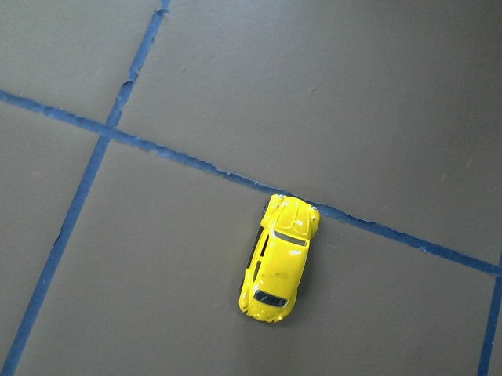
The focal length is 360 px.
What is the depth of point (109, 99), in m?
0.330
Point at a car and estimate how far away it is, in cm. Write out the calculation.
Position in the image: (290, 221)
Endpoints: (260, 321), (296, 198)
Apparent span = √((296 − 260)² + (321 − 198)²) = 128 px
Physical span ≈ 10.7 cm
Depth = focal length × physical span ÷ apparent span = 360 × 10.7 ÷ 128 = 30.1 cm
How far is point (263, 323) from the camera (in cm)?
31.7
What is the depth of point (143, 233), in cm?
31.6
